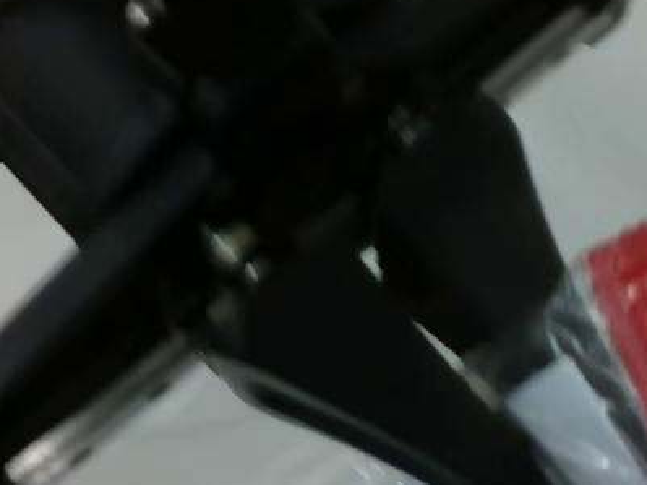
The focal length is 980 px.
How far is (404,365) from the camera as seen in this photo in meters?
0.131

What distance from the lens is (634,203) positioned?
336mm

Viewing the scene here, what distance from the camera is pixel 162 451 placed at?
370 mm

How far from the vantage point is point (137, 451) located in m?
0.377

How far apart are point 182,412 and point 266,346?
26.1 centimetres

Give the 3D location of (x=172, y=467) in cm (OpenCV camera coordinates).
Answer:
(-5.5, 8.3, 36.2)

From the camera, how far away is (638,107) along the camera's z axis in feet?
1.208

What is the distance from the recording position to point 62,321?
0.399 feet

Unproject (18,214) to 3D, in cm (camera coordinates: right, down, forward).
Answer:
(-16.5, -1.4, 54.9)

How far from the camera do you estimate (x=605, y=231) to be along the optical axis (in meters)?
0.333

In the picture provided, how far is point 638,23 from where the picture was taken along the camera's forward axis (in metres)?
0.403

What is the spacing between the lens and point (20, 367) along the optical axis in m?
0.120

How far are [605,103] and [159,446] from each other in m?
0.215

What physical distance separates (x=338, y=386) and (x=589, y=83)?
295 mm

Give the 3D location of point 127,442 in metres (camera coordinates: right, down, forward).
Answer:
(-0.076, 0.077, 0.383)
